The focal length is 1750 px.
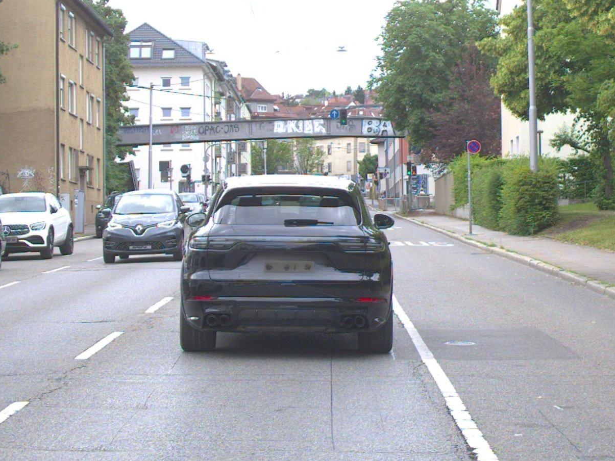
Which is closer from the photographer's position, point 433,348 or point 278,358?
point 278,358

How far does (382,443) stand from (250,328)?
14.8 ft

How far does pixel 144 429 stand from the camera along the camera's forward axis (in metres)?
11.4

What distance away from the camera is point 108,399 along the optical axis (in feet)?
43.1

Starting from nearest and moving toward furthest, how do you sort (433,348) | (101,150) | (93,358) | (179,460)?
(179,460) → (93,358) → (433,348) → (101,150)

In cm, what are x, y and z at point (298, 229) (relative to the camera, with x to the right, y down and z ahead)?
(-8, -1, 1519)

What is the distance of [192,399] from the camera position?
1304cm

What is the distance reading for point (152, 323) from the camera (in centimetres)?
1995

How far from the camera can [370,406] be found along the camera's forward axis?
12565 mm

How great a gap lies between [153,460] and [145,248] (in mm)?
27731

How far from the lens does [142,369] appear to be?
14.9 m

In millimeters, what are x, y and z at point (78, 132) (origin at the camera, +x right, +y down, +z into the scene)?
(-9343, -3977, 71712)

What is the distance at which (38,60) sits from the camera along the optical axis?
6979 centimetres

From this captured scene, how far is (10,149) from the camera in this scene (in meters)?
69.8

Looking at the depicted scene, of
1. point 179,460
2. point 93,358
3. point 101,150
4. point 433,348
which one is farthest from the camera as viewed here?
point 101,150

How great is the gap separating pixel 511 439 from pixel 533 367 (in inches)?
179

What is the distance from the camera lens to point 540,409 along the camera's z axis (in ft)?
40.8

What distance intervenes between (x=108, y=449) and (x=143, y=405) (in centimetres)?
232

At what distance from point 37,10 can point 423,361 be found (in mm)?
56016

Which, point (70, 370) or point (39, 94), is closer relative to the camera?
point (70, 370)

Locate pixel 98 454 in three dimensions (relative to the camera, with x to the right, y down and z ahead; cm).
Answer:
(-124, 132, 1039)

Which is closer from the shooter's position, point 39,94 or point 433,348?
point 433,348

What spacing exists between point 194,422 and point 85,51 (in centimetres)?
6355
